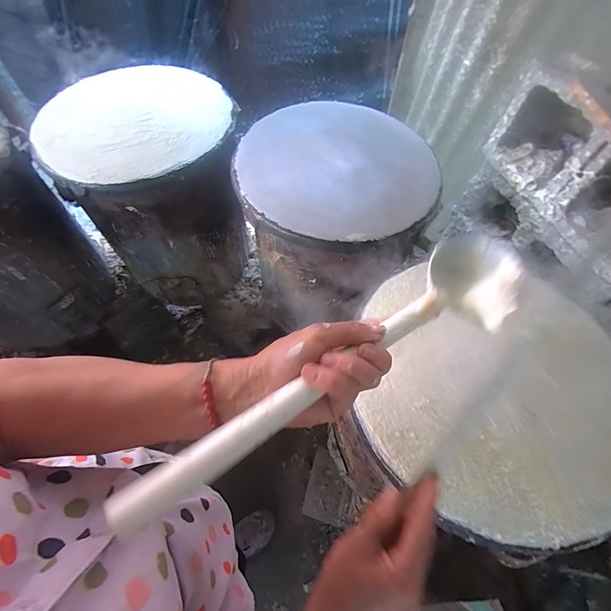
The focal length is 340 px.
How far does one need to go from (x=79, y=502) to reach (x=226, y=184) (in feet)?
2.05

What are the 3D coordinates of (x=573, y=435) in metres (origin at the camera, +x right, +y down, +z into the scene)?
(0.316, 0.153, 0.404)

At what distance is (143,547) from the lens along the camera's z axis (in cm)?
24.0

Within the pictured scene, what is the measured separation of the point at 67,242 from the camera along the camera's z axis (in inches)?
31.93

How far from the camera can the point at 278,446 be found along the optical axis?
114.9 centimetres

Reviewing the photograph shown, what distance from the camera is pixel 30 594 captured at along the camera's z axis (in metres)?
0.18

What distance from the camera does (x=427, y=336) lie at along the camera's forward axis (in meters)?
0.47

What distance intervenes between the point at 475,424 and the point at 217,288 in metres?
0.76

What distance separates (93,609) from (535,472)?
1.424 ft

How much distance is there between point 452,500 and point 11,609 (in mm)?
385

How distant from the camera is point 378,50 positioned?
4.364 feet

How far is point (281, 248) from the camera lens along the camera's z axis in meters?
0.67

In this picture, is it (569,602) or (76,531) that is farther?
(569,602)

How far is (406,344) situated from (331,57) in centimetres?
141.0

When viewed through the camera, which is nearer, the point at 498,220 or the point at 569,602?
the point at 498,220

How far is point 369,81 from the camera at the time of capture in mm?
1428

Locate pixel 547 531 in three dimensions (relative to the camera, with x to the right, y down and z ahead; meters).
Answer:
(0.263, 0.246, 0.373)

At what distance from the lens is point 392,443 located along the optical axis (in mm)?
414

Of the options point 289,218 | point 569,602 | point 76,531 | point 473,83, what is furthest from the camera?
point 569,602

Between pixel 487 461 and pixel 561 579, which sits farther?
pixel 561 579

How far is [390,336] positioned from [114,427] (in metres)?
0.22

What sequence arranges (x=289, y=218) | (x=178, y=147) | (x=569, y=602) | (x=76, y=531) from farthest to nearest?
(x=569, y=602) > (x=178, y=147) > (x=289, y=218) > (x=76, y=531)

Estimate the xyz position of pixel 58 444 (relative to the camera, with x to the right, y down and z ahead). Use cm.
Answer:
(-18.0, 10.1, 25.0)
